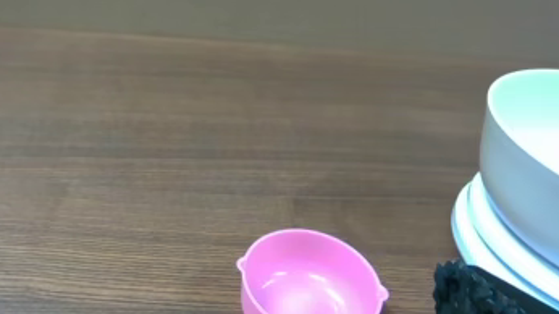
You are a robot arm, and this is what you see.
Query: By how much, and which way, is the pink scoop at <314, 295> off to the side of the gripper?
Result: 62 mm right.
Query: In the wrist camera image, does the gripper need to move up or down to point straight at the pink scoop at <314, 295>?
Result: Down.
Query: Estimate how far from the lens the pink scoop at <314, 295> is.
Result: 300 mm.
